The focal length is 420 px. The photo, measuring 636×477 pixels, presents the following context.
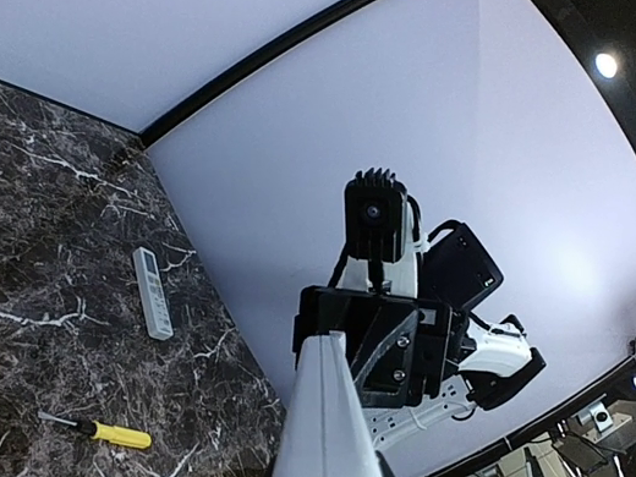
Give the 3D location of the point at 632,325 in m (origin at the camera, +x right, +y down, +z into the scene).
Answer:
(0.694, 0.188, 0.731)

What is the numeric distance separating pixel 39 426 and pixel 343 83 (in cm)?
82.1

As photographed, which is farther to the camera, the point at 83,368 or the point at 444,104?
the point at 444,104

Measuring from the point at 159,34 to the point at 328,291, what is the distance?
62.6 cm

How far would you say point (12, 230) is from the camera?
392 millimetres

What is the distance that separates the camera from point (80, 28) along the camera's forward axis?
0.52 m

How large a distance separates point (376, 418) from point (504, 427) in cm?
39.8

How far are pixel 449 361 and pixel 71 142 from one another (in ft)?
2.07

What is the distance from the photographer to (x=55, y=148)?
0.54 meters

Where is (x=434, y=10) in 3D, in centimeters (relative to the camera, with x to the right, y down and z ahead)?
(26.3, -51.6, 82.9)

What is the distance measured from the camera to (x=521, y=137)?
2.598ft

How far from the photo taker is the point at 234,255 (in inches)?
35.44

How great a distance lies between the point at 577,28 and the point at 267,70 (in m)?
2.13

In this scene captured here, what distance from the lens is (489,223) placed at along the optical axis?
0.81 meters

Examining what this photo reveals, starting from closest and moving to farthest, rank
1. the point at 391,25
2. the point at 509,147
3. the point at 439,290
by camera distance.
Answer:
the point at 439,290, the point at 509,147, the point at 391,25

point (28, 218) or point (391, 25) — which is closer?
point (28, 218)

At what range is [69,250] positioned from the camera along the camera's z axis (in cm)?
47.4

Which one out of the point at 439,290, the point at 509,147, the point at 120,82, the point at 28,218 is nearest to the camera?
the point at 439,290

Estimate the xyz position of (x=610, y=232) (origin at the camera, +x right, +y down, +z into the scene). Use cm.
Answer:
(62.5, -1.5, 74.6)

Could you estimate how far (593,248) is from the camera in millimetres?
756

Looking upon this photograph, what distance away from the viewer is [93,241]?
53.2 centimetres

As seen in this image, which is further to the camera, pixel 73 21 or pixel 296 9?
pixel 296 9

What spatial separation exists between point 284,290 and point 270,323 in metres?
0.08
